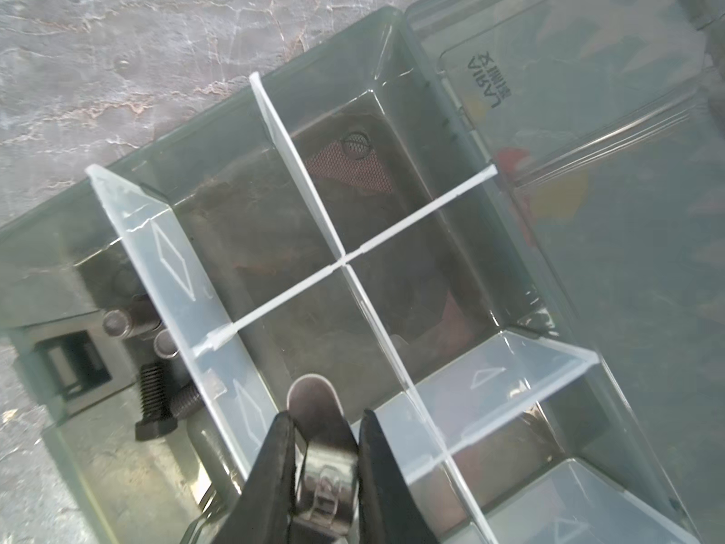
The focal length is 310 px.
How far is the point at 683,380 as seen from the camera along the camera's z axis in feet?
0.630

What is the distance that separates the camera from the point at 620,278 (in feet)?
0.614

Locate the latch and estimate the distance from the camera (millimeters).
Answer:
(69,362), 115 millimeters

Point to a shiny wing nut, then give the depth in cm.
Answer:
(316, 397), 9.5 cm

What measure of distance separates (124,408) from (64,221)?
0.086 meters

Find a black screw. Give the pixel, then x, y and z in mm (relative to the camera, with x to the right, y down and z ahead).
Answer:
[155,399], at (-100, 58, 138)

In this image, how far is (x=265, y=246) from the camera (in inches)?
6.22

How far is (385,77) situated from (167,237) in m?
0.128

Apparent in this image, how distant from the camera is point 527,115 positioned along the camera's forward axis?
0.179 m

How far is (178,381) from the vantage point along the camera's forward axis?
0.152 meters

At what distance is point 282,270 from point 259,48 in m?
0.117

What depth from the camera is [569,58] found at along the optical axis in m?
0.183

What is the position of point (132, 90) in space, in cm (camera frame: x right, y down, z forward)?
(-12.7, -9.4, 15.0)

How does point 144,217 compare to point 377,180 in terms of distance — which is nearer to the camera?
point 144,217

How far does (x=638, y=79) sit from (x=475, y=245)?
13.6 centimetres

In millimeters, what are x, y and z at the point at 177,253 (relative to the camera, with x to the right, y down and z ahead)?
(-84, -8, 129)

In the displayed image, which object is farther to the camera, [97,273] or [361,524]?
[97,273]

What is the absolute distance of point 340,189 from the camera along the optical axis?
6.41 inches

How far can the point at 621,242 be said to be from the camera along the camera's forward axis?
0.187 meters

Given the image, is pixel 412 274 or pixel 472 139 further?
pixel 412 274
